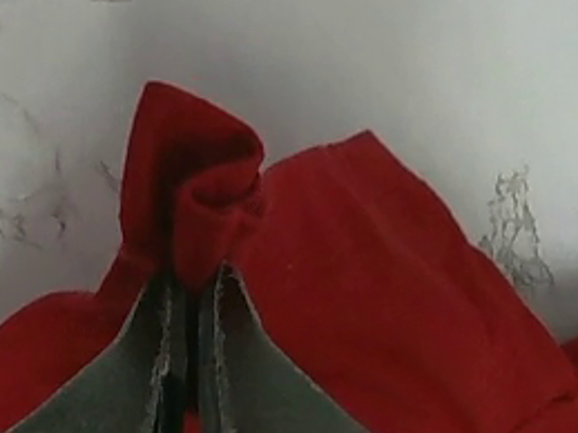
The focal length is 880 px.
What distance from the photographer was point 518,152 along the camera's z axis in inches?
12.23

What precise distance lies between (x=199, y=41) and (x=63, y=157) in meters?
0.057

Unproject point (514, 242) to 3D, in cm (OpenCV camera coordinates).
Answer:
(7.9, 0.9, 31.8)

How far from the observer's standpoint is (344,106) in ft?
0.959

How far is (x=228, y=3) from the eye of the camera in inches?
10.85

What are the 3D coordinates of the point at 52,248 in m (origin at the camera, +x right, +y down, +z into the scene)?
(-0.077, 0.010, 0.280)

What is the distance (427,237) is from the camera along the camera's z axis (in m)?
0.257

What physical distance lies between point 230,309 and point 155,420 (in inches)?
1.34

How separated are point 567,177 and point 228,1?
135 mm

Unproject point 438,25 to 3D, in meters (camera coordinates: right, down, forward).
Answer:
(0.049, -0.063, 0.293)

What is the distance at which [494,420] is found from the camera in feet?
0.901

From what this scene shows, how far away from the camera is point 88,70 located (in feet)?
0.886

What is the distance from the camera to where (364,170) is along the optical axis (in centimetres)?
24.9

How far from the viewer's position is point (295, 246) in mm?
239

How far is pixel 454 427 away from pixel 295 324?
0.060 m

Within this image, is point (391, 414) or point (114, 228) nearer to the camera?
point (391, 414)

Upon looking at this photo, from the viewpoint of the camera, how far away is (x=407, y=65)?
294 millimetres

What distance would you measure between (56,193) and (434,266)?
119mm

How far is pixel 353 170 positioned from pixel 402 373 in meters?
0.060
